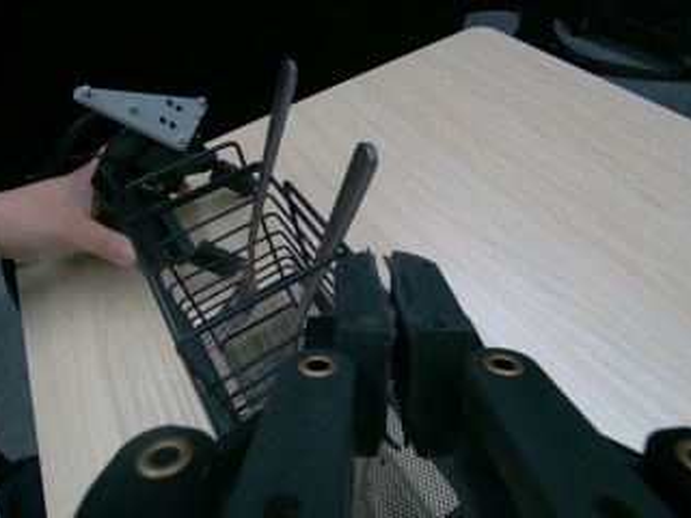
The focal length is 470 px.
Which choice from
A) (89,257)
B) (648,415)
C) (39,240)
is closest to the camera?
(648,415)

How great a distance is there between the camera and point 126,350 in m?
0.349

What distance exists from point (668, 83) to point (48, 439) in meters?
1.830

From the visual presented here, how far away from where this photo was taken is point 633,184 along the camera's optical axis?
0.393 metres

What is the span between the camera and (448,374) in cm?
7.9

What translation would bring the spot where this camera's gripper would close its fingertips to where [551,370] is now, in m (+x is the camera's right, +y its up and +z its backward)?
(0.124, -0.062, -0.187)

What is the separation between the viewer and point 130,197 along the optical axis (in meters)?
0.334

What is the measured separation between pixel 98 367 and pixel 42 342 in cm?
6.2

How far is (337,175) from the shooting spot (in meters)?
0.447

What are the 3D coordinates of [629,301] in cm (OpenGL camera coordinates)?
(19.6, -2.9, -32.4)

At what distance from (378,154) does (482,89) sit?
0.148 meters

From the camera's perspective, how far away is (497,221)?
385mm

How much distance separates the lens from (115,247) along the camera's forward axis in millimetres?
336

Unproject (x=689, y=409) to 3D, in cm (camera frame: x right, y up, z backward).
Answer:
(20.2, -8.8, -27.5)

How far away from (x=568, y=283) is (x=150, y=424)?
30.7cm

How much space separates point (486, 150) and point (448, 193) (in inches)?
2.72

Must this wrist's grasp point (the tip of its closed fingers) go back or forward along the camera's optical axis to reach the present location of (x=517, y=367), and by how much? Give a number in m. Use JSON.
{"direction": "back", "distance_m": 0.042}

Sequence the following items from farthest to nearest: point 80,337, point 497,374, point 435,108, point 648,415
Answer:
1. point 435,108
2. point 80,337
3. point 648,415
4. point 497,374

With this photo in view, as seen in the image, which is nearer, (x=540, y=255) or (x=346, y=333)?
(x=346, y=333)

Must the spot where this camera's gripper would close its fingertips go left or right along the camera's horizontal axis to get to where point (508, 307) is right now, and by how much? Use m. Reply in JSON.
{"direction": "right", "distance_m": 0.108}

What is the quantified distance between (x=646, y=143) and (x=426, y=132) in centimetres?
19.7

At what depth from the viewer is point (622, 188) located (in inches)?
15.38

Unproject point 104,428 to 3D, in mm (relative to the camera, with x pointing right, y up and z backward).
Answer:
(-162, -114, -312)

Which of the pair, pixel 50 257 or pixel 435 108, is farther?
pixel 435 108

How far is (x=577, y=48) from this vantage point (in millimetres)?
1646

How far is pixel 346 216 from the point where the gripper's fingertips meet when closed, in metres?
0.070

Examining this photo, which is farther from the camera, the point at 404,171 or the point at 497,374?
the point at 404,171
